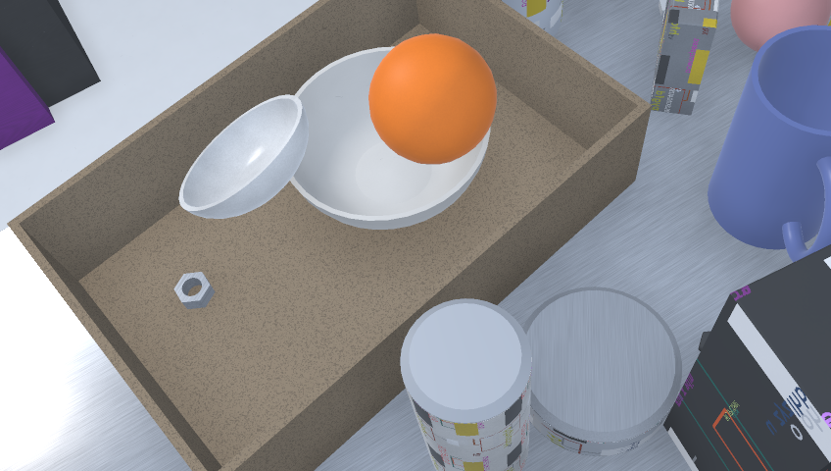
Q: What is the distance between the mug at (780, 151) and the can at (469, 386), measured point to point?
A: 0.207 meters.
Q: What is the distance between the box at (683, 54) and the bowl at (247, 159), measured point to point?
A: 0.266 meters.
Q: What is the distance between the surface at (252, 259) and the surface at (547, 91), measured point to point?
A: 0.211 meters.
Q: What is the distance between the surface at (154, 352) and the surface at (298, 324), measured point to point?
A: 0.087 meters.
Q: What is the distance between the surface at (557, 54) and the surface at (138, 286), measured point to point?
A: 0.290 meters.
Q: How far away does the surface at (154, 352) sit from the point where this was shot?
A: 0.494 meters.
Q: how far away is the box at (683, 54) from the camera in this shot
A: 0.492 meters.
